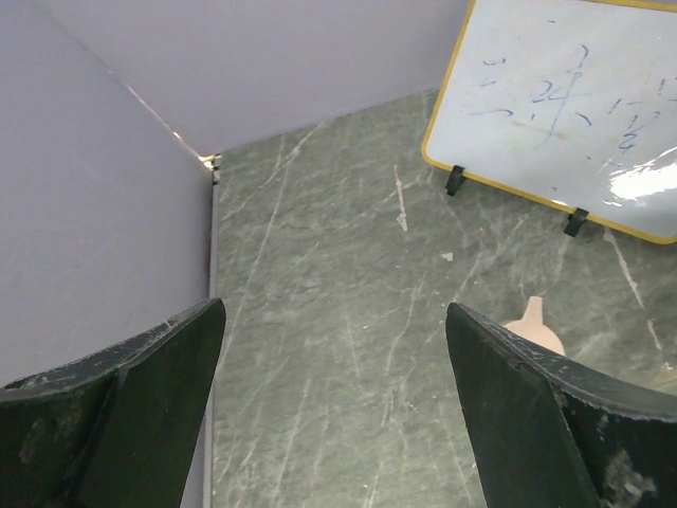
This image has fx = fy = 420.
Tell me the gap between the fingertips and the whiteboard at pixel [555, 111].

Around 42.8 centimetres

